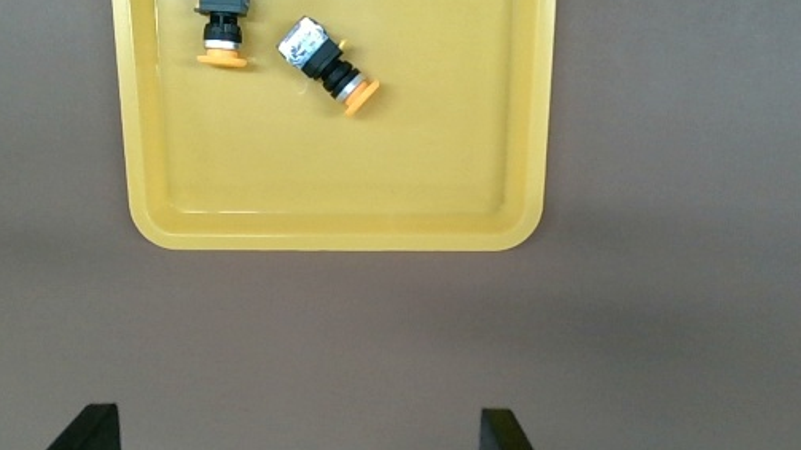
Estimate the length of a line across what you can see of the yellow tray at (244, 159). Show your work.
Real size ≈ 33.2 cm
Edges: (120, 74), (550, 74)
Size in pixels = 550 - 120 = 430 px
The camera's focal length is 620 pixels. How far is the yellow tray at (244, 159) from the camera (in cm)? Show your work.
Depth = focal length × real size / size in pixels = 620 × 33.2 / 430 = 47.9 cm
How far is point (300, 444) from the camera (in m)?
0.57
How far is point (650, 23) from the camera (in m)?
0.48
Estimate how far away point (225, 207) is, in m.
0.53
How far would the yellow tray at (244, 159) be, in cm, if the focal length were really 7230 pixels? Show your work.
Depth = focal length × real size / size in pixels = 7230 × 33.2 / 430 = 558.2 cm
